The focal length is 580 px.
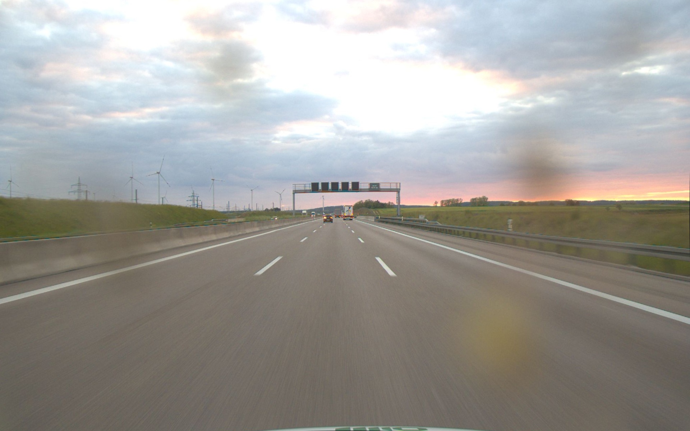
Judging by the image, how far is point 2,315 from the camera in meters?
8.56

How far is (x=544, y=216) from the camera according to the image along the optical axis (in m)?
35.1

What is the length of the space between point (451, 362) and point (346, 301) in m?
4.44

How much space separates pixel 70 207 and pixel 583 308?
70.3 m

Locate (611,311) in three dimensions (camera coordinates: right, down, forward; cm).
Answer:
(421, 154, 938)

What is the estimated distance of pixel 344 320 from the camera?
27.6 feet

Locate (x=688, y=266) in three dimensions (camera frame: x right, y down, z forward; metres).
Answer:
(9.03, 1.38, 15.49)

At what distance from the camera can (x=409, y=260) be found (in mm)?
19445

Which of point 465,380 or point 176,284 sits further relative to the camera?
point 176,284

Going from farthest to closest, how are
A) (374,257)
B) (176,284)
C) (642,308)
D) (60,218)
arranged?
(60,218) > (374,257) > (176,284) > (642,308)

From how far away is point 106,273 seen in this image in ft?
47.1

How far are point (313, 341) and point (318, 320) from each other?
1328 mm

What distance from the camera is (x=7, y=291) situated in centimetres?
1094

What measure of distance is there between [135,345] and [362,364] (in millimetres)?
2693

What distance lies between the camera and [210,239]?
102ft

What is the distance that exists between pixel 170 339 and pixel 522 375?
13.4 ft

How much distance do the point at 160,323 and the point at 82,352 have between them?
5.52 ft

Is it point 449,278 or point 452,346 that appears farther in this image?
point 449,278

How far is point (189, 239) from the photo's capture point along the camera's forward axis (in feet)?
88.6

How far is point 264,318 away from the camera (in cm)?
853

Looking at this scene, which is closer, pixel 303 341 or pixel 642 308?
pixel 303 341

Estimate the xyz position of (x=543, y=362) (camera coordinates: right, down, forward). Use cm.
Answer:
(202, 150, 606)

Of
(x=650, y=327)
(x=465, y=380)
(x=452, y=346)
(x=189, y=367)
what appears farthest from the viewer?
(x=650, y=327)
